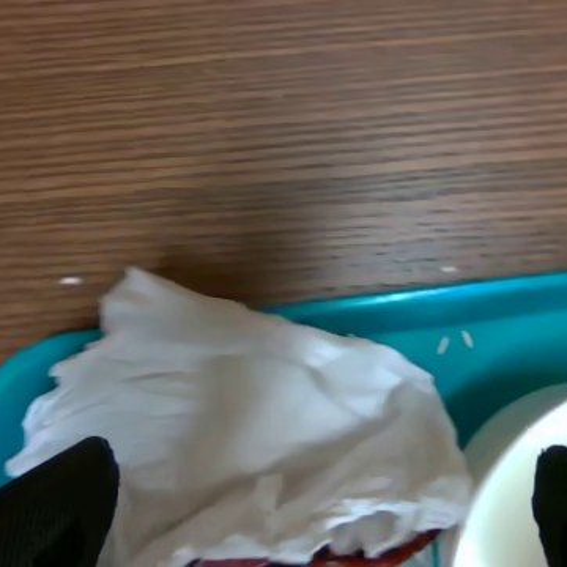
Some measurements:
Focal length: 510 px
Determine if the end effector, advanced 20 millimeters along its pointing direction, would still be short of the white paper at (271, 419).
Yep.
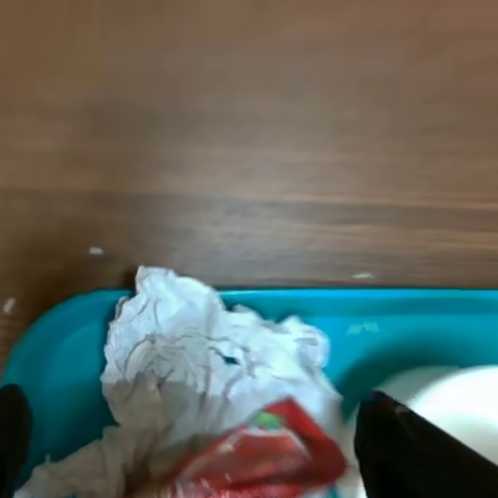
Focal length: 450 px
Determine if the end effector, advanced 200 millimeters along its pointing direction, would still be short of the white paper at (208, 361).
Nope.
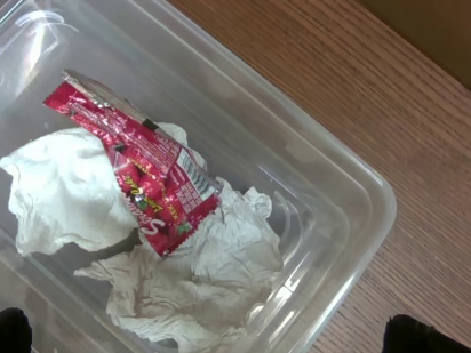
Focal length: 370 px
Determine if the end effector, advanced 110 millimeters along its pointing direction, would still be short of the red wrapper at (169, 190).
Yep.
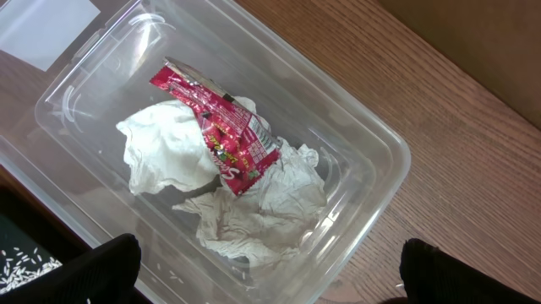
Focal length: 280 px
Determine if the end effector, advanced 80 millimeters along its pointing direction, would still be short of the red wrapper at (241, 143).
Yep.
